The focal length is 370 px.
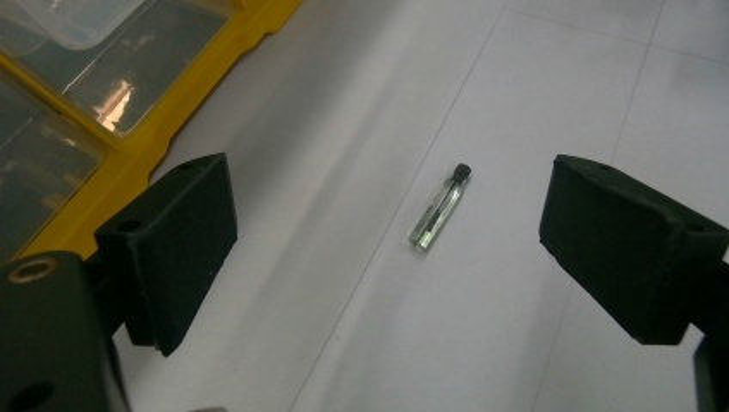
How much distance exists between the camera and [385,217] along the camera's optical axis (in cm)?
20.2

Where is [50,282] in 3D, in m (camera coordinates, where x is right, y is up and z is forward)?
(-0.051, -0.012, 0.060)

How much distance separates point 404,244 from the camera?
0.195m

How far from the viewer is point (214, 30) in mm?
240

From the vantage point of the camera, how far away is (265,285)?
7.61 inches

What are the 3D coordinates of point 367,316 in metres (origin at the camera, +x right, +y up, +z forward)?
(0.001, -0.054, 0.181)

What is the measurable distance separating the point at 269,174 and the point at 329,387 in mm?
121

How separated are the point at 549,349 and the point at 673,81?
18.0 cm

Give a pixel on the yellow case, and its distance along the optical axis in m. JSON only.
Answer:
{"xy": [164, 110], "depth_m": 0.221}

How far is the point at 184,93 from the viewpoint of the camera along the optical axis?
227 mm

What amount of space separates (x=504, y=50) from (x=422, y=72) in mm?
56

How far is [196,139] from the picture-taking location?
9.39 inches

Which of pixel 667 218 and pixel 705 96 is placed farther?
pixel 705 96

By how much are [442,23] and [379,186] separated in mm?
134

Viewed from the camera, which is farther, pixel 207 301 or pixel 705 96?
pixel 705 96

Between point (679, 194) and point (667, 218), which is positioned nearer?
point (667, 218)

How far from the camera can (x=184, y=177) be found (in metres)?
0.084

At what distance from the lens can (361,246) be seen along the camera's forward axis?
0.197 meters
